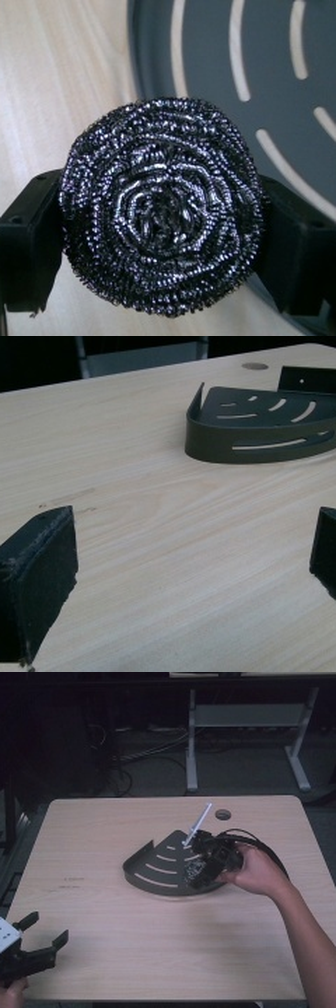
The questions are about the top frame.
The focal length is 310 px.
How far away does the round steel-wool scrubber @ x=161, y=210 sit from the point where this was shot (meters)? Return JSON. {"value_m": 0.064}
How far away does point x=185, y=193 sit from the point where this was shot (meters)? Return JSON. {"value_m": 0.065}
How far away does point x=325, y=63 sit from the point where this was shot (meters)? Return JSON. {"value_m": 0.221}
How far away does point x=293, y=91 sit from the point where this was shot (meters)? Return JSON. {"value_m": 0.218}
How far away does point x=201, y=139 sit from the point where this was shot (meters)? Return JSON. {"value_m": 0.066}
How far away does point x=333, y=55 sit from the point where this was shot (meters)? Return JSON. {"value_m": 0.221}
